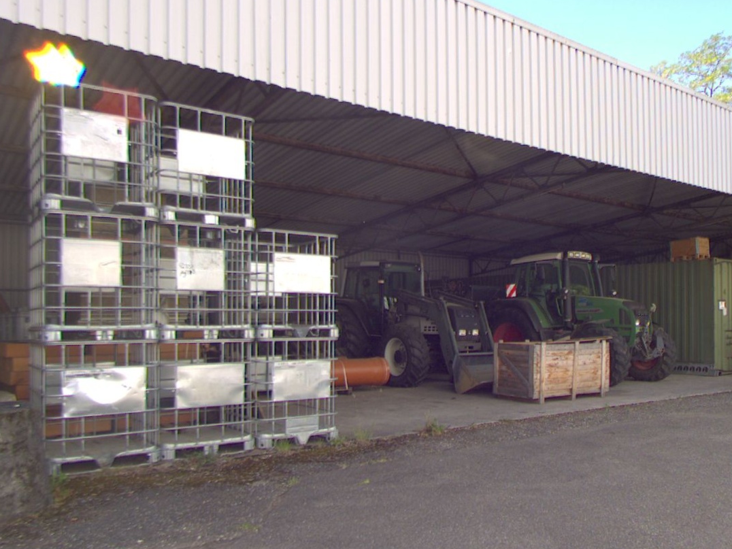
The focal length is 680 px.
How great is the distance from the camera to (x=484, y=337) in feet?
46.2

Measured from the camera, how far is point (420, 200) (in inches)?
754

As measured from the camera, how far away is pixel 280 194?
18.5 metres

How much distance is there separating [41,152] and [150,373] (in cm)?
224

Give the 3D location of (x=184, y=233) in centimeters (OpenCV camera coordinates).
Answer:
(-218, -47, 845)

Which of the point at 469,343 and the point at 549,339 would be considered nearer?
the point at 549,339

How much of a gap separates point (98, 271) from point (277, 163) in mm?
9816

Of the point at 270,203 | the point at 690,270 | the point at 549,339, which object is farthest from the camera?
the point at 270,203

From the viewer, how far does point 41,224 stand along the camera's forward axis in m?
7.29

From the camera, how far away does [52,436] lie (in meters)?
7.51

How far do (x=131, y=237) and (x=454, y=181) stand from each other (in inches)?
453

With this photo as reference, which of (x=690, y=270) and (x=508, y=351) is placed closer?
(x=508, y=351)

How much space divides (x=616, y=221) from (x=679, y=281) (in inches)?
284

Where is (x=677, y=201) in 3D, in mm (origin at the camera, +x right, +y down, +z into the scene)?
(9772, -2222, 20554)

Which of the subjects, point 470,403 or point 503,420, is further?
point 470,403

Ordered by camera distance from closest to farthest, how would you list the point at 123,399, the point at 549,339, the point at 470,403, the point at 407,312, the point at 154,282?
1. the point at 123,399
2. the point at 154,282
3. the point at 470,403
4. the point at 549,339
5. the point at 407,312

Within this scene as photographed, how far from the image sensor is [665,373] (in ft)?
47.8

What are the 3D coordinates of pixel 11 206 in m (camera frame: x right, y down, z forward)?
(-9.06, -1.65, 18.32)

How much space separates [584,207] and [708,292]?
19.8 feet

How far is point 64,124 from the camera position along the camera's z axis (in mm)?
6395

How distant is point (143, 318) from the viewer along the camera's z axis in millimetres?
7215

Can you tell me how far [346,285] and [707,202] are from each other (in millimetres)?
13037

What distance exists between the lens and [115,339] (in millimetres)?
7774
